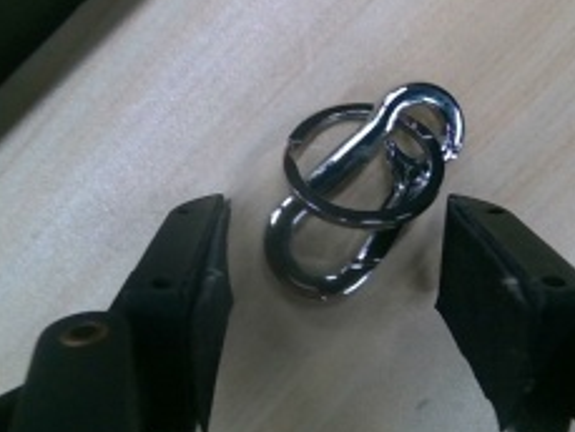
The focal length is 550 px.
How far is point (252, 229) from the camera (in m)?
0.11
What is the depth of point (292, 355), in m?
0.11
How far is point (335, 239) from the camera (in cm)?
11.4
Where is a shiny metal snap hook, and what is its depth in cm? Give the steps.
Position in the image: (415, 172)
Opposite edges: (273, 269), (431, 87)
Size in pixels = sqrt((431 - 273)**2 + (269 - 87)**2) = 241 px
Real size ~ 5.0 cm
Depth = focal length * real size / size in pixels = 550 * 5.0 / 241 = 11.4 cm
